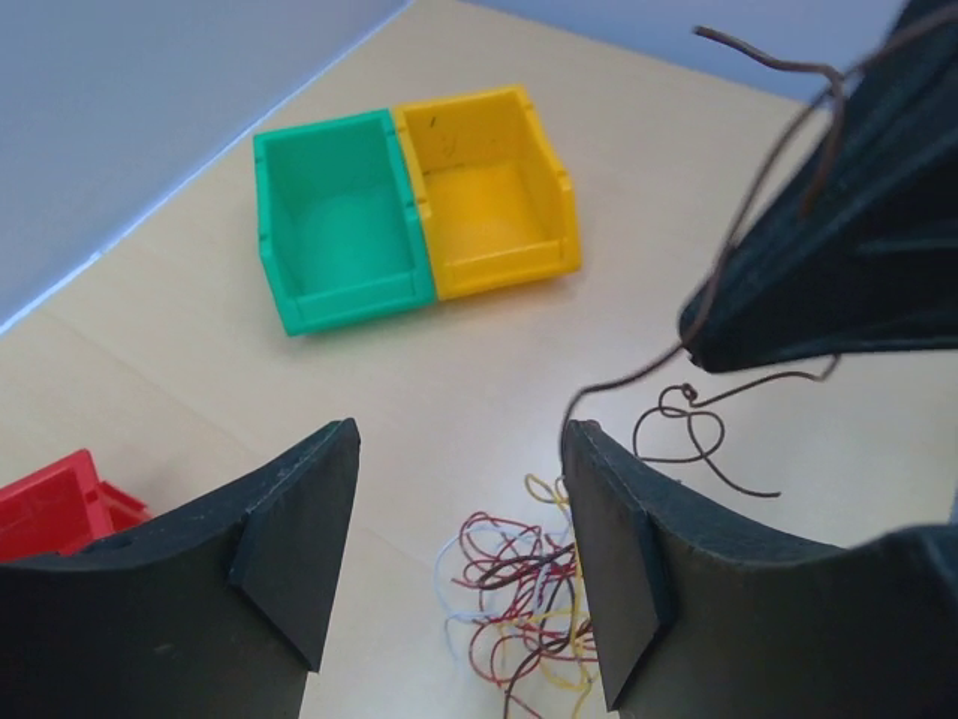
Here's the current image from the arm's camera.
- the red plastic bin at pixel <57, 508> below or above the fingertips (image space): below
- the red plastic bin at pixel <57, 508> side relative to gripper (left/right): left
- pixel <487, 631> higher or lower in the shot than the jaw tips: lower
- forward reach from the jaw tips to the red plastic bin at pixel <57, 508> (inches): 3.1
